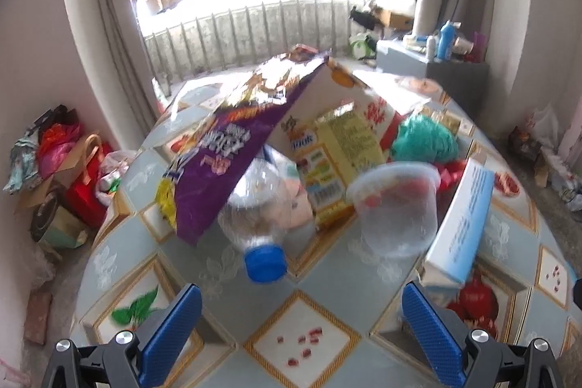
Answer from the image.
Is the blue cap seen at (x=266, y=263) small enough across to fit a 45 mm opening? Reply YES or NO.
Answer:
YES.
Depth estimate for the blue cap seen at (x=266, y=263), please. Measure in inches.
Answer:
6.9 in.
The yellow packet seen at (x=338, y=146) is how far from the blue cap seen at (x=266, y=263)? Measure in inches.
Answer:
5.2 in.
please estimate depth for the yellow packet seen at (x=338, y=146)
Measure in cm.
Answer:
23.5 cm.
